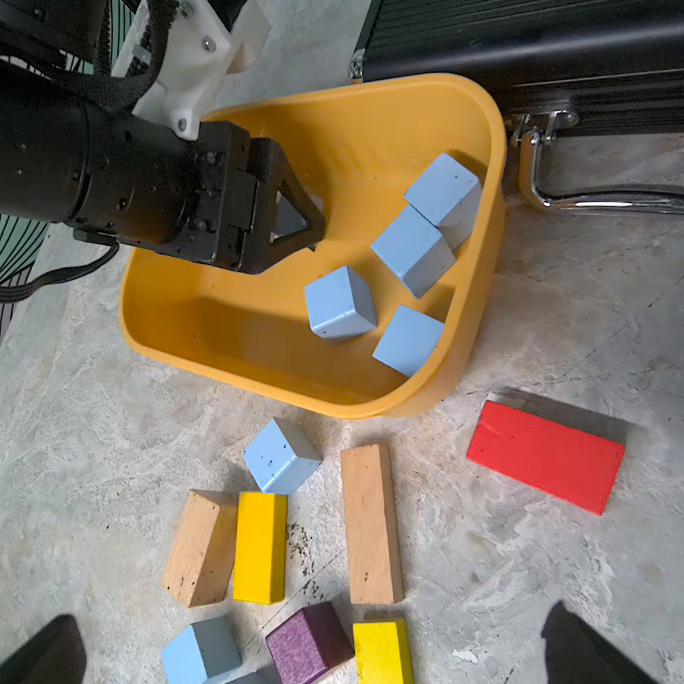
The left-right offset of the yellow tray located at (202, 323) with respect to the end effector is 3.2 in left.
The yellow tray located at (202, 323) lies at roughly 14.5 in from the camera.
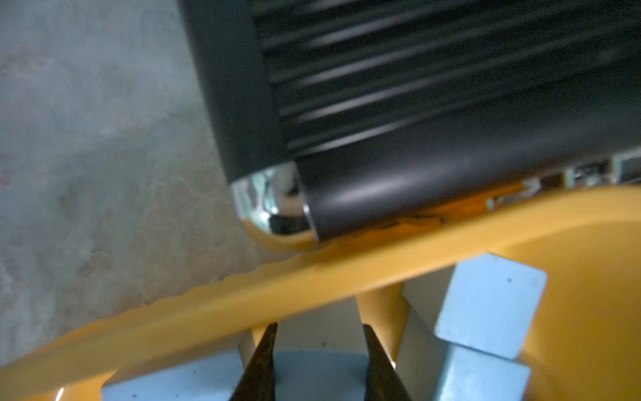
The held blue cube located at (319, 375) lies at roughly 2.4 in from the camera.
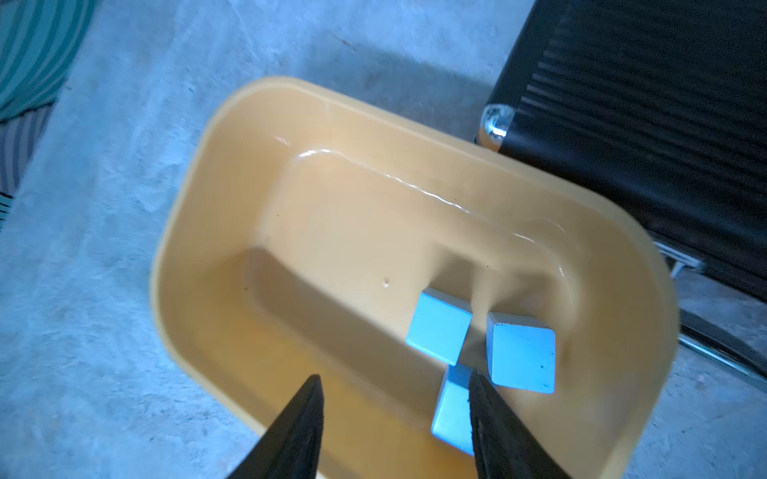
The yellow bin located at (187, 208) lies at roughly 6.4 in from the camera.
